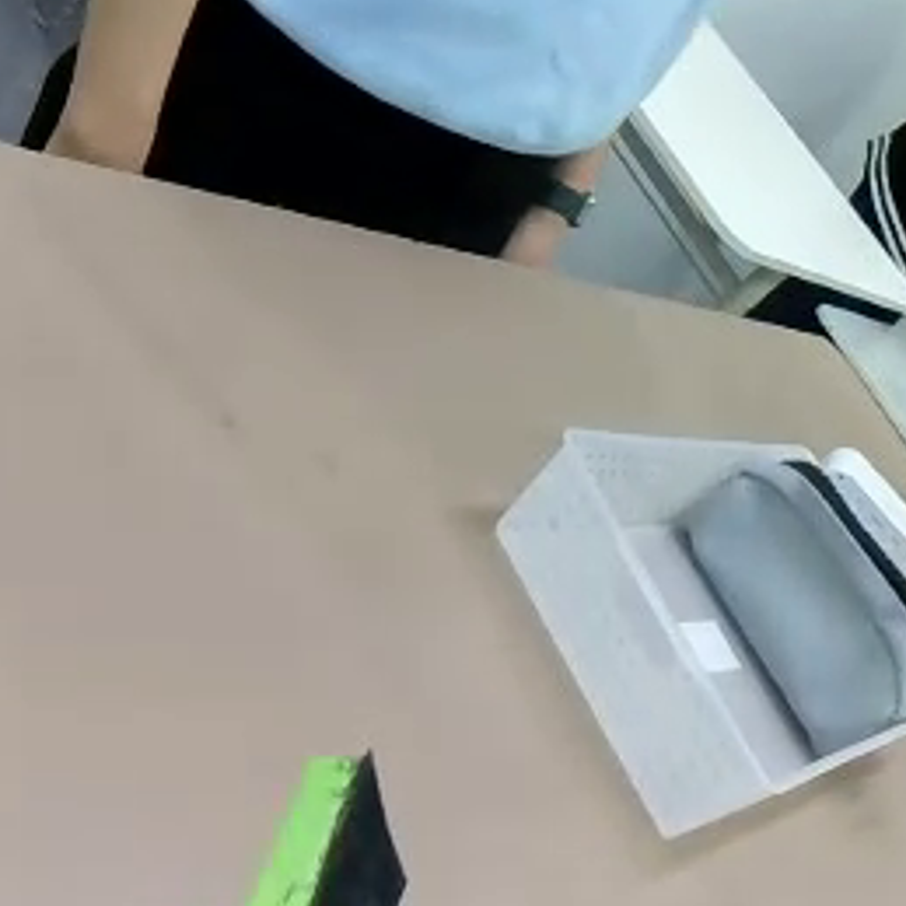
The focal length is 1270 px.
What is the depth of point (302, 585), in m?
0.544
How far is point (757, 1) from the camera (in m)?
2.406
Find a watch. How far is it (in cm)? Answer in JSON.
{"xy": [561, 197], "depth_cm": 96.2}
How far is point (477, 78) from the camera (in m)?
0.780
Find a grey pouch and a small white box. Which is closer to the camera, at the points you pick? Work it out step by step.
Grey pouch: pixel (827, 610), depth ≈ 76.3 cm
Small white box: pixel (694, 722), depth ≈ 59.2 cm
Comparison: 59.2 < 76.3
Closer to the camera: small white box
